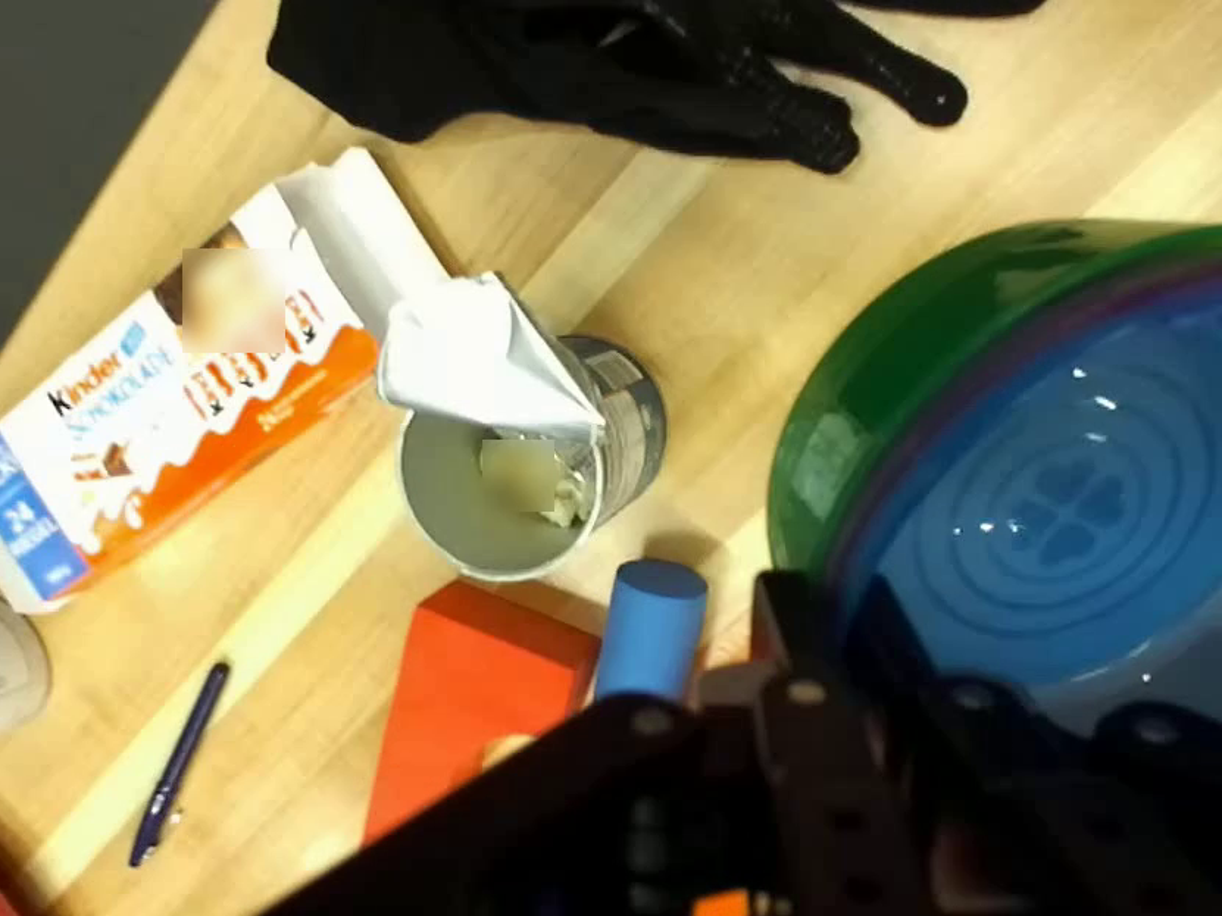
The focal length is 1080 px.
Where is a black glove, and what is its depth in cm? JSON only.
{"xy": [652, 71], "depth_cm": 35.9}
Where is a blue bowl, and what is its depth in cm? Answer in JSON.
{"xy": [1219, 502], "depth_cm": 20.8}
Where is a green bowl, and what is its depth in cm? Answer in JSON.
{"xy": [1010, 274], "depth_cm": 16.2}
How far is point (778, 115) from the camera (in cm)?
36.5
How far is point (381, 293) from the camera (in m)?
0.445
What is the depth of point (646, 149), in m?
0.415
